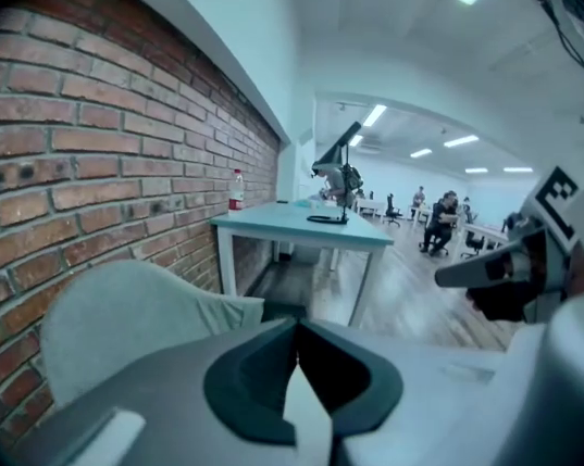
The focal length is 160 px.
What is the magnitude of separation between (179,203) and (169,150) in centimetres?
18.4

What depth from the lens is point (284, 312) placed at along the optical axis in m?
0.399

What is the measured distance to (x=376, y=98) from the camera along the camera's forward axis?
4.915ft

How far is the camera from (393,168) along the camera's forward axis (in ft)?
15.755

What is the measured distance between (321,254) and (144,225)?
7.069 feet

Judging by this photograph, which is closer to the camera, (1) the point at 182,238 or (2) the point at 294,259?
(1) the point at 182,238

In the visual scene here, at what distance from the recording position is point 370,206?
198.38 inches

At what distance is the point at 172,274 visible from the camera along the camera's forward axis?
11.57 inches

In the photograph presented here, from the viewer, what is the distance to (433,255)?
2588 mm

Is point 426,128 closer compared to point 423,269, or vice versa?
point 423,269

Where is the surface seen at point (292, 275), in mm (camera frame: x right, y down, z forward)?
(0, 456, 1720)

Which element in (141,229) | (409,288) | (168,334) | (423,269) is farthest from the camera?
(423,269)

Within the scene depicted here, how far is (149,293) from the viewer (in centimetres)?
23.5

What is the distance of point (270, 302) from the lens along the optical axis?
1.310ft

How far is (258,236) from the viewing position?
704 mm

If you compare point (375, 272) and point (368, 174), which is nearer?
point (375, 272)

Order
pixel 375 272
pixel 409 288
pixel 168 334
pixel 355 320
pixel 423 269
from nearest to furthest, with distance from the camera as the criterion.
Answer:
pixel 168 334 < pixel 375 272 < pixel 355 320 < pixel 409 288 < pixel 423 269

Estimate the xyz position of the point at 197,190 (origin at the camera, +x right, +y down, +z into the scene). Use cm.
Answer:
(-37.7, -17.2, 59.5)

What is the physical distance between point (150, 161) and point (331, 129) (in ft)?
18.795

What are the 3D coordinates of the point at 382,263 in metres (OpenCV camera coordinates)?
(1.284, 0.426, 2.135)

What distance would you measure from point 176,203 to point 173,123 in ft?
0.890

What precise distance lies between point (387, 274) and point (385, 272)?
0.059 m

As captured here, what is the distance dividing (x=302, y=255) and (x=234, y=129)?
5.294ft
